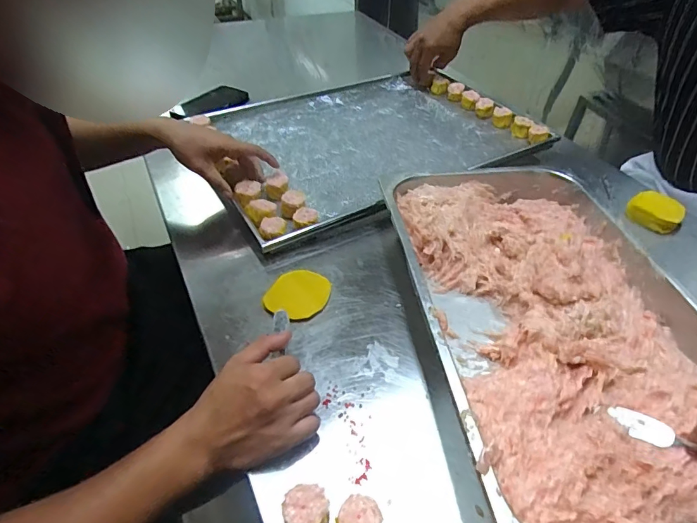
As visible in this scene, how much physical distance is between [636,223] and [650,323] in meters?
0.26

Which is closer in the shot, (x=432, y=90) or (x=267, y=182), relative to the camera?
(x=267, y=182)

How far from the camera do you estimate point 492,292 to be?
553mm

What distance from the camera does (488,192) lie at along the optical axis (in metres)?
0.66

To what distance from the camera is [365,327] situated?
53.0cm

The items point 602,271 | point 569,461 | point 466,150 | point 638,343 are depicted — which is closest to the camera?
point 569,461

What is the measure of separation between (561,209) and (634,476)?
0.40 m

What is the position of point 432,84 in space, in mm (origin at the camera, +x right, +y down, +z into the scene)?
(195, -408, 991)

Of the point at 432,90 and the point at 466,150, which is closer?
the point at 466,150

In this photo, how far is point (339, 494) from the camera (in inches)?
15.35

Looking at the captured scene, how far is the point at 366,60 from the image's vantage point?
85.43 inches

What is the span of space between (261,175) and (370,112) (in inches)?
13.35

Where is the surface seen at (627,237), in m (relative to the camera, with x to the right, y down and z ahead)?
(0.374, -0.032, 0.549)

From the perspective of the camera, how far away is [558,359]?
18.07 inches

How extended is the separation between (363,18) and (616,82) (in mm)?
1162

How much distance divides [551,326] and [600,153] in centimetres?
136.7

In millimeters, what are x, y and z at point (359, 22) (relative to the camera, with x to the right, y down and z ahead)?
(57, -1119, 2044)

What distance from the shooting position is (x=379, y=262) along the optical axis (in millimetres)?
606

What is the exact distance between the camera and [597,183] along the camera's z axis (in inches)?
29.30

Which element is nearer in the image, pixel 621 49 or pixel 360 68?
pixel 621 49

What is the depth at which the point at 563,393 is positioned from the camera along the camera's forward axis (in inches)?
16.29

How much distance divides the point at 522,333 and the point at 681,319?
18.9cm

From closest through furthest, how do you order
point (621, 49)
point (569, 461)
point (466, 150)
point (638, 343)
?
1. point (569, 461)
2. point (638, 343)
3. point (466, 150)
4. point (621, 49)
